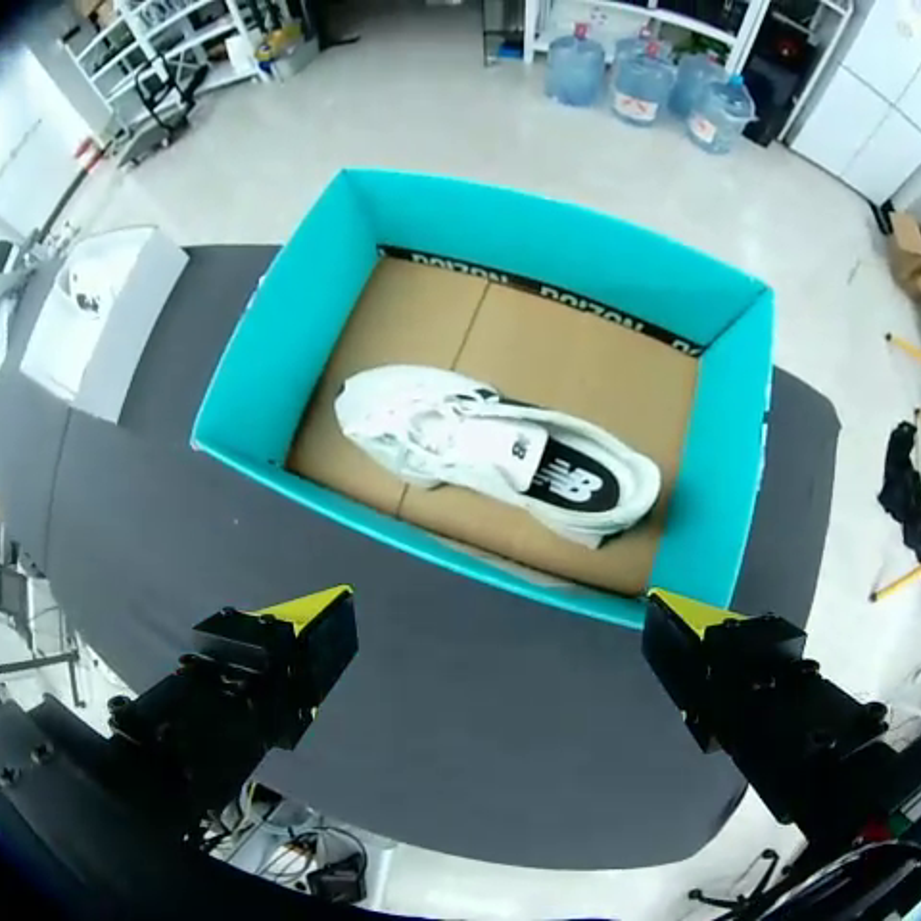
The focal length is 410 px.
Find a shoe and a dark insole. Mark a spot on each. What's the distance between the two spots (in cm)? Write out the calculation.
Shoe: pixel (432, 426), depth ≈ 31.3 cm
Dark insole: pixel (572, 480), depth ≈ 34.0 cm
Offset in the image plane ≈ 12.2 cm
Depth offset = 34.0 - 31.3 = 2.7 cm
Distance = sqrt(offset in the image plane^2 + depth offset^2) = sqrt(12.2^2 + 2.7^2) = 12.5 cm
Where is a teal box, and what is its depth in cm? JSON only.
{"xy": [616, 263], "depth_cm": 32.5}
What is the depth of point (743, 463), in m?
0.26
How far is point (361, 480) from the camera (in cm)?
38.7
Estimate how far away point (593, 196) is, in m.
1.36
